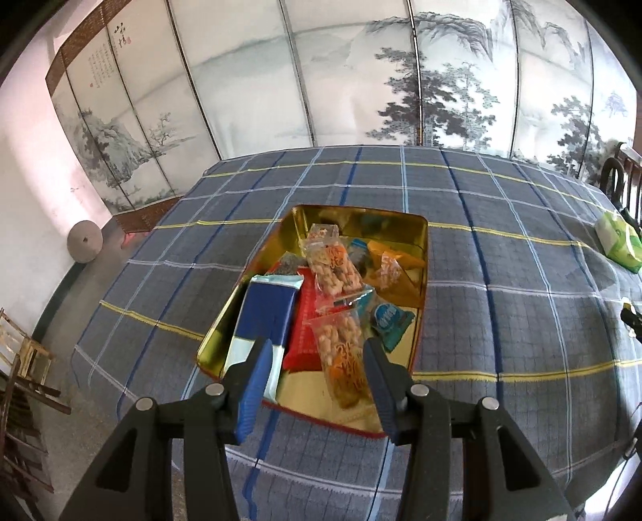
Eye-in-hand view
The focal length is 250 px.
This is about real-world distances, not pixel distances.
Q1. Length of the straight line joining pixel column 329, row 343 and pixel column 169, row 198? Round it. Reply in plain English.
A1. distance from pixel column 329, row 343 to pixel column 169, row 198 is roughly 168cm

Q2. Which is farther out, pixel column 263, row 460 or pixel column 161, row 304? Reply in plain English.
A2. Comparing pixel column 161, row 304 and pixel column 263, row 460, the more distant object is pixel column 161, row 304.

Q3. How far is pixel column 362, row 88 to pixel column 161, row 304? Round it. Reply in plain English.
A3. Pixel column 362, row 88 and pixel column 161, row 304 sit about 102cm from each other.

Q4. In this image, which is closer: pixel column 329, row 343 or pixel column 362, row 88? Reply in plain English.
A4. Looking at pixel column 329, row 343 and pixel column 362, row 88, the camera sits closer to pixel column 329, row 343.

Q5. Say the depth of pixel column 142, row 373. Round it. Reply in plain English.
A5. Pixel column 142, row 373 appears at a camera distance of 24cm.

